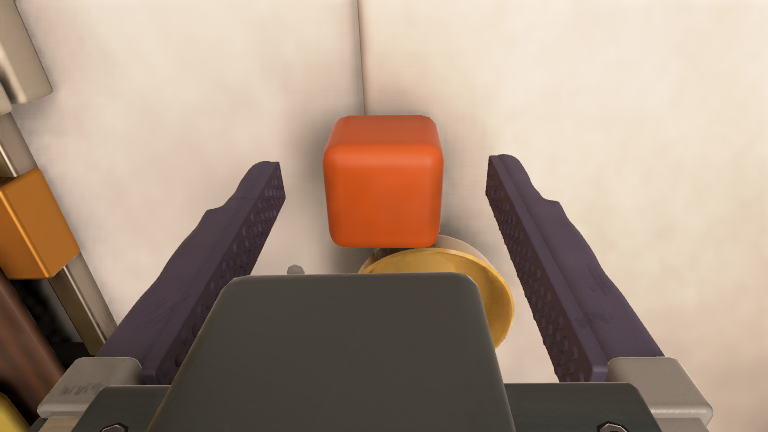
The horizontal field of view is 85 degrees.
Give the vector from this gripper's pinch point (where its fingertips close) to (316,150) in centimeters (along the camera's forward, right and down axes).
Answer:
(6.4, -3.7, -2.1)

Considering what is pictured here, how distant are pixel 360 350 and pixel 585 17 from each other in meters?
0.19

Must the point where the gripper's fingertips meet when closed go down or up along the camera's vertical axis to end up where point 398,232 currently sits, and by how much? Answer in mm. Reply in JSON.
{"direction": "down", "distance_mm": 23}

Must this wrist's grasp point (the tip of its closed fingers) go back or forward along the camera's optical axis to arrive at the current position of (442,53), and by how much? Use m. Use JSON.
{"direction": "forward", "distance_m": 0.022}

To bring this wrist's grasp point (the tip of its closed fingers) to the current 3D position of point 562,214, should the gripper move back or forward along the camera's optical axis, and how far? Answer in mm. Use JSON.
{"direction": "back", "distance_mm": 46}

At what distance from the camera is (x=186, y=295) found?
0.10 meters

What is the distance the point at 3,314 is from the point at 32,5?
176 millimetres

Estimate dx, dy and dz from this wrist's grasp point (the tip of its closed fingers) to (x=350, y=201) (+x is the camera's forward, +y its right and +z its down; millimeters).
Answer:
(5, -14, 9)

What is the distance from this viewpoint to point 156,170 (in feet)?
0.79

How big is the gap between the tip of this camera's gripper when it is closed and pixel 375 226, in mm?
23

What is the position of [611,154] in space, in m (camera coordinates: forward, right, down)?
(0.212, 0.115, -0.031)

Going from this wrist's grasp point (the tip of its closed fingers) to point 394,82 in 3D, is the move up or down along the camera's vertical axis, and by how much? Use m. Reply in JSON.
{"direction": "up", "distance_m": 0.047}

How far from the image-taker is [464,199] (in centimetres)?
22.8

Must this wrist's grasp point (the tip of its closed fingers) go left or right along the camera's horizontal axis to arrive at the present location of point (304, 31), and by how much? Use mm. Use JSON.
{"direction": "left", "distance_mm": 38}

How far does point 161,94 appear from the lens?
0.22 metres

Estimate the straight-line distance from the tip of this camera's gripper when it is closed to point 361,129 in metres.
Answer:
0.03

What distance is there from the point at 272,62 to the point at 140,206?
0.405 ft

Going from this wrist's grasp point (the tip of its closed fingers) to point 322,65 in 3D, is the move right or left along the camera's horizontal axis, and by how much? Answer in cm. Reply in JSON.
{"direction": "left", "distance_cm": 3.0}

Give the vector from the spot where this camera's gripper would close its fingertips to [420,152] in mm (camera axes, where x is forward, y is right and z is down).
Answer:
(-4, 14, -9)

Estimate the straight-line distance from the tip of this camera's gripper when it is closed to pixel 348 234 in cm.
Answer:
3.1
